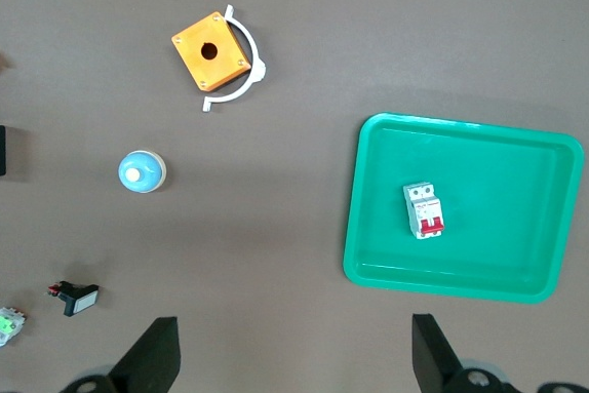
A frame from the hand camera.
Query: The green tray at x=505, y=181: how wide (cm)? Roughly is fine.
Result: The green tray at x=505, y=181: about 33 cm.
